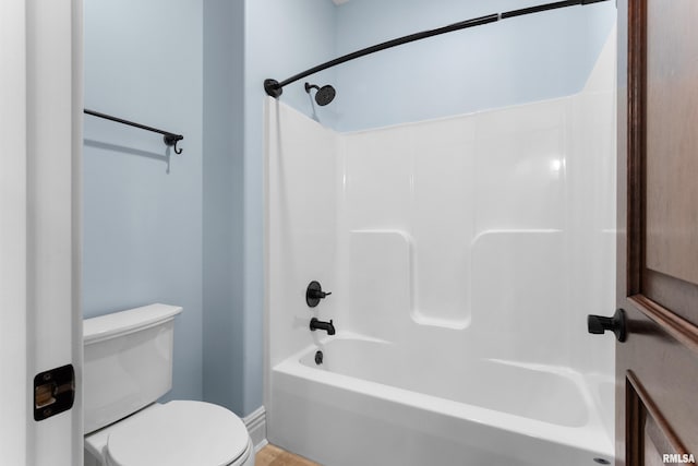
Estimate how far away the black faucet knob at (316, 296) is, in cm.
201.2
